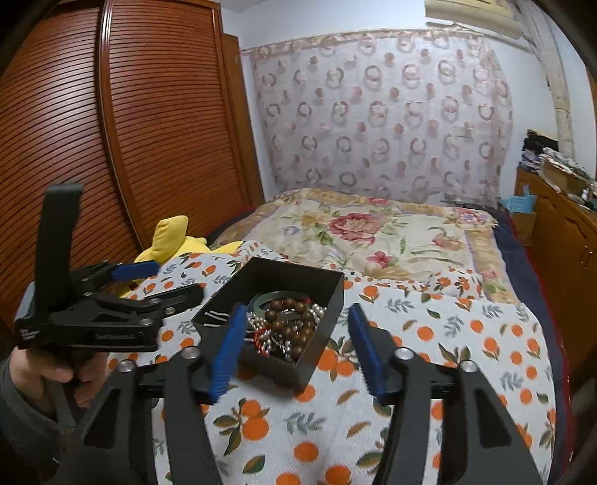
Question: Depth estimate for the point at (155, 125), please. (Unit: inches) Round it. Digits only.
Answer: 28

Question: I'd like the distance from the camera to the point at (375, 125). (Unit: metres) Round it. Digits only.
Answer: 1.63

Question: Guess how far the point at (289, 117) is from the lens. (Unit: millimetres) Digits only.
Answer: 1873

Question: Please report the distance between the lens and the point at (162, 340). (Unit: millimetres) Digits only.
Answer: 267

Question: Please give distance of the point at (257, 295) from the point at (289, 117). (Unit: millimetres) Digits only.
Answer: 2027

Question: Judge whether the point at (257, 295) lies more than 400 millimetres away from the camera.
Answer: no

